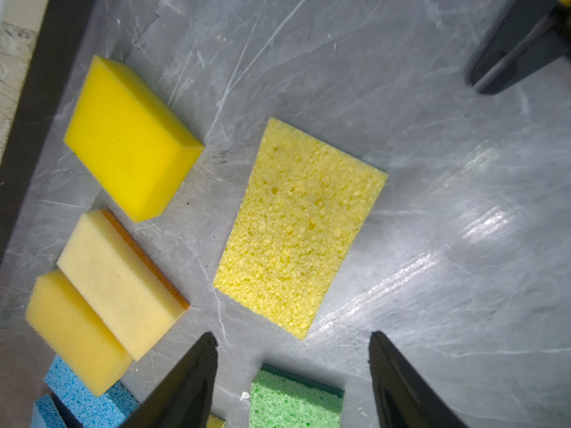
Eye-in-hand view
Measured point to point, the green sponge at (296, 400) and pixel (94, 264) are 0.200 m apart.
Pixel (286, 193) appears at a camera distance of 0.154 m.
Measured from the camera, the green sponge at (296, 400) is 0.184 m away.
